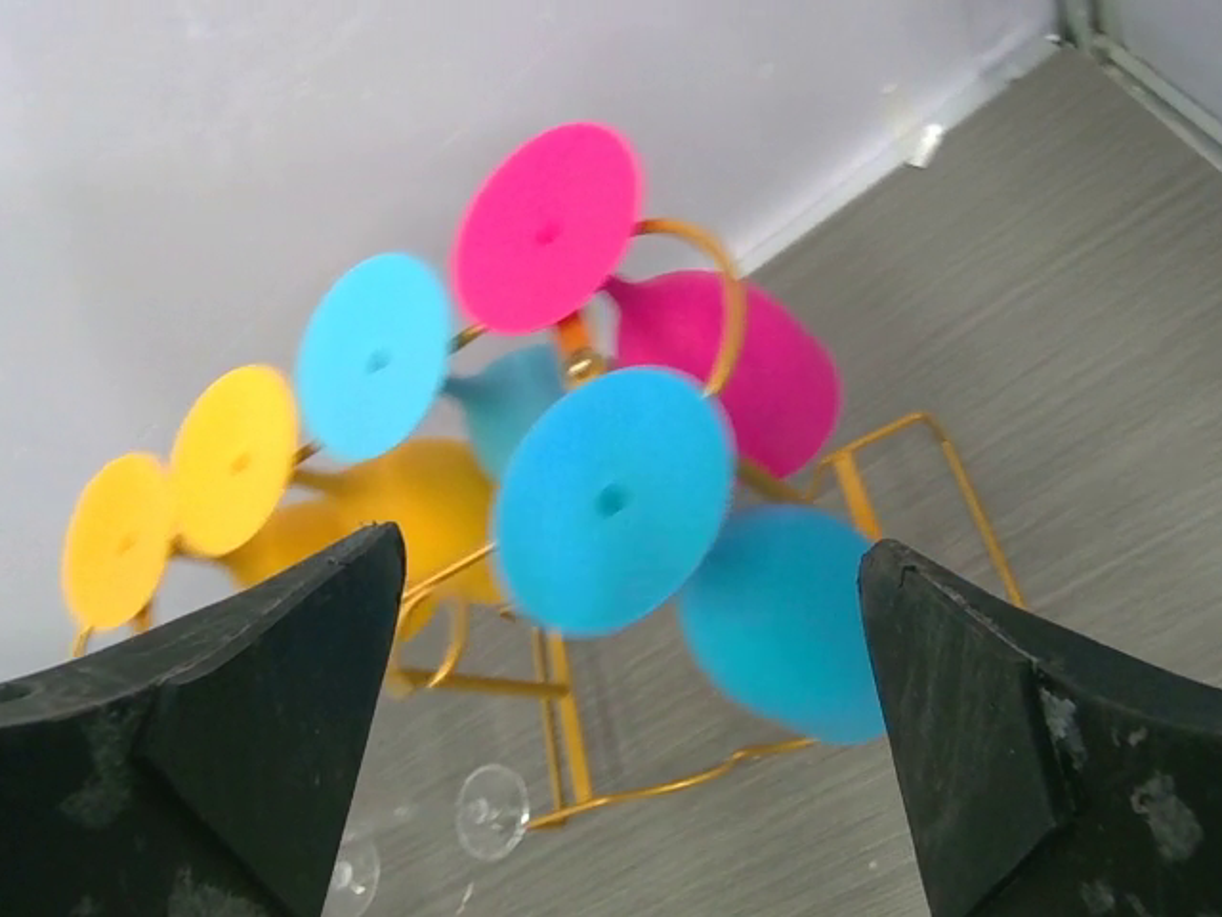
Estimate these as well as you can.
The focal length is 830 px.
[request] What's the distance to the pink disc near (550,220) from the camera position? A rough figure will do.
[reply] 0.27 meters
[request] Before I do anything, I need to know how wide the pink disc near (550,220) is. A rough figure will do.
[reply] 0.07 meters
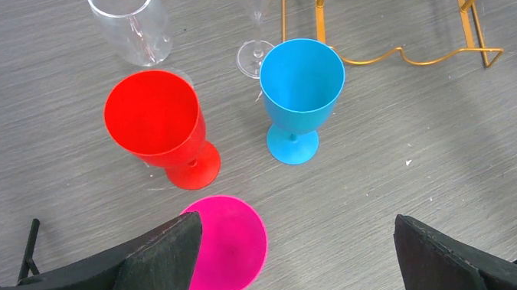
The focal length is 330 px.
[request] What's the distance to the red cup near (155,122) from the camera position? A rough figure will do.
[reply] 0.36 meters
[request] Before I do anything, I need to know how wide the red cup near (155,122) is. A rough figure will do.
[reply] 0.08 meters
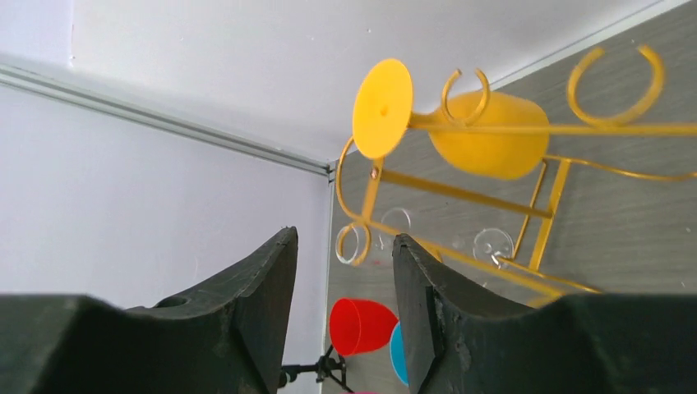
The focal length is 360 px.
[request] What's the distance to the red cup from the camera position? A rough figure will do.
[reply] 0.51 meters
